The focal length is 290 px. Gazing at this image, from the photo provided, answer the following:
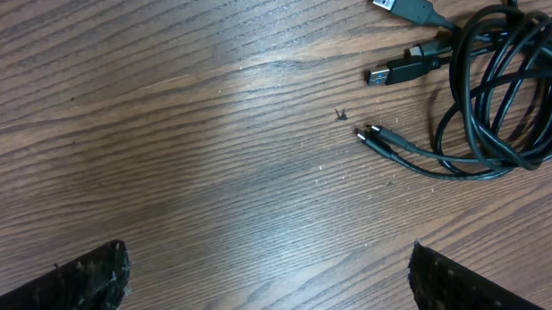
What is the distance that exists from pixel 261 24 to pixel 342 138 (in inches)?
3.63

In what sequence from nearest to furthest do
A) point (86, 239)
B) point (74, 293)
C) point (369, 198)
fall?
point (74, 293)
point (86, 239)
point (369, 198)

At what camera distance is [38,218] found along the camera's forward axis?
0.18m

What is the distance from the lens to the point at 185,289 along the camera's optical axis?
0.21m

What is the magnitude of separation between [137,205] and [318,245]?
135 millimetres

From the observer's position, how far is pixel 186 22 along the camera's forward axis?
16.7 centimetres

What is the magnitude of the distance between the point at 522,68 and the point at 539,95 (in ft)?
0.24

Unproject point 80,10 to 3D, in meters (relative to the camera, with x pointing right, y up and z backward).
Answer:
(-0.106, 0.079, -0.155)

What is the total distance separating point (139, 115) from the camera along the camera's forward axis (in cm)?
17.6

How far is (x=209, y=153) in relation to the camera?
0.19 m

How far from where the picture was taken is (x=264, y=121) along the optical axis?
191 mm

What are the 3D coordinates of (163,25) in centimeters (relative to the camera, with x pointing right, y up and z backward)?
(-6.4, 7.4, -16.5)

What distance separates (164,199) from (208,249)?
0.05 meters

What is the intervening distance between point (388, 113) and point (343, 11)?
75 mm

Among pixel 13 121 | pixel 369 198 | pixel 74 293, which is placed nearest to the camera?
pixel 74 293

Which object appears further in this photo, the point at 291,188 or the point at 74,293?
the point at 291,188

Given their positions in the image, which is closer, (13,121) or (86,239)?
(13,121)

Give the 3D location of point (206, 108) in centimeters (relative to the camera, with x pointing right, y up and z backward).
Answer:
(-4.4, 2.9, -18.2)

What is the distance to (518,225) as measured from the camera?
26.2 centimetres

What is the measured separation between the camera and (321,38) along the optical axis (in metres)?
0.18

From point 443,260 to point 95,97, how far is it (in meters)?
0.19

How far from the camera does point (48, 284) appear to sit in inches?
2.49

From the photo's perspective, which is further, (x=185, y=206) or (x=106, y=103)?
(x=185, y=206)
